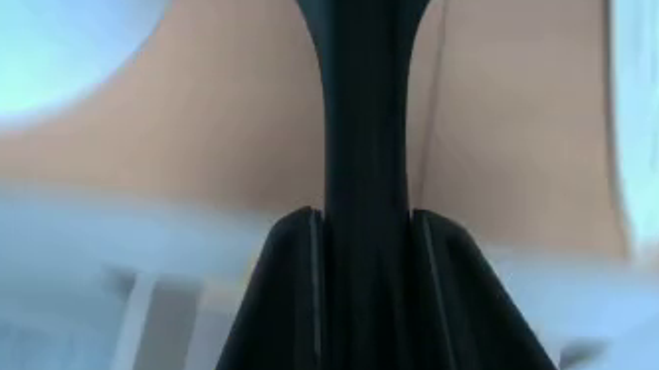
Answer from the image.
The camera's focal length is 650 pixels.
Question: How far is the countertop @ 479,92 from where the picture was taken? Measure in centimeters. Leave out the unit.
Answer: 30.6

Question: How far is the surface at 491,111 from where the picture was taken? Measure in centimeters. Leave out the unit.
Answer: 30.1

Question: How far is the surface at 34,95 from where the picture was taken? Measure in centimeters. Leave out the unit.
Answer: 28.3

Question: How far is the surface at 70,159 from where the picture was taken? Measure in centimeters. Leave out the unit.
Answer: 30.4

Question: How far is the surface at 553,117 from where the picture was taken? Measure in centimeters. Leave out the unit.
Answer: 29.7

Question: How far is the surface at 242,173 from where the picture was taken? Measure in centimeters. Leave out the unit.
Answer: 29.6

